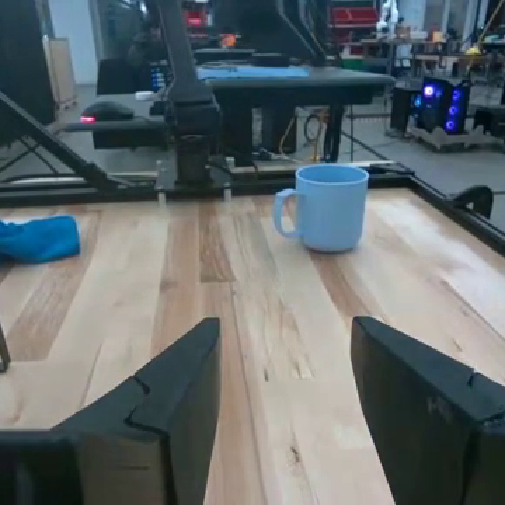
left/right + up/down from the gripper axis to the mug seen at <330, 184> Right by 3.4 in, down by 2.0 in.
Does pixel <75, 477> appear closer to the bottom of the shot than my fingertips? Yes.
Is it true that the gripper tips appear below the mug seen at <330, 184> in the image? Yes.
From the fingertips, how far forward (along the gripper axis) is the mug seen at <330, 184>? 16.2 in.
